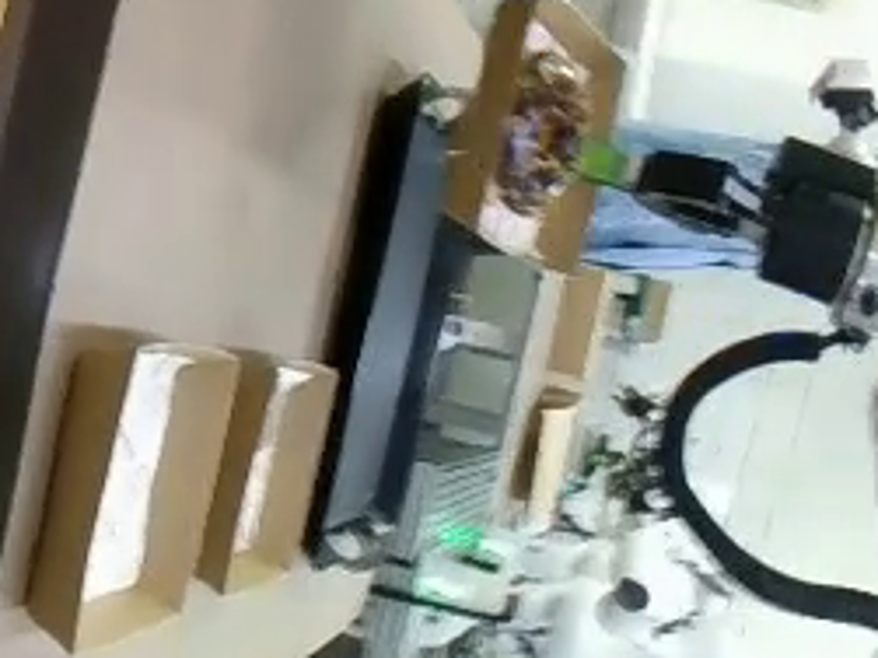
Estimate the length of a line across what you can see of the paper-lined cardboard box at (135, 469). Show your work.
Physical size ≈ 15.0 cm
Endpoints: (100, 644), (161, 342)
Size in the image = √((161 − 100)² + (644 − 342)²) = 308 px
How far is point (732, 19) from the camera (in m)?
3.99
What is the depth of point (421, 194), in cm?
104.9
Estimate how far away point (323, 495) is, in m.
0.96
